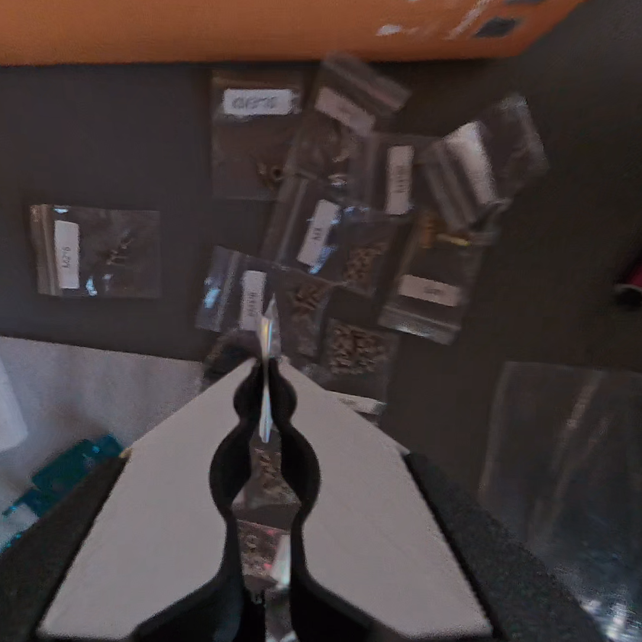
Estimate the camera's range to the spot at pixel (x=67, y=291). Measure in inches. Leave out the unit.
8.8
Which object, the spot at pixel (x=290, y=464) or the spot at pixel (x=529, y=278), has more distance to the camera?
spot at pixel (x=529, y=278)
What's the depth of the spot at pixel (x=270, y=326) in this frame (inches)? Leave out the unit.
6.0
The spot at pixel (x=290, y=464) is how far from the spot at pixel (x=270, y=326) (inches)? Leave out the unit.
2.3
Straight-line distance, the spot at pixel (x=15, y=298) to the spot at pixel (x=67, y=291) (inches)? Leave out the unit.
1.1
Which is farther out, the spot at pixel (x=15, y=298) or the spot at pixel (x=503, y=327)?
spot at pixel (x=503, y=327)
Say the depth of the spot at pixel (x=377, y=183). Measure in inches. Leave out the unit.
10.0
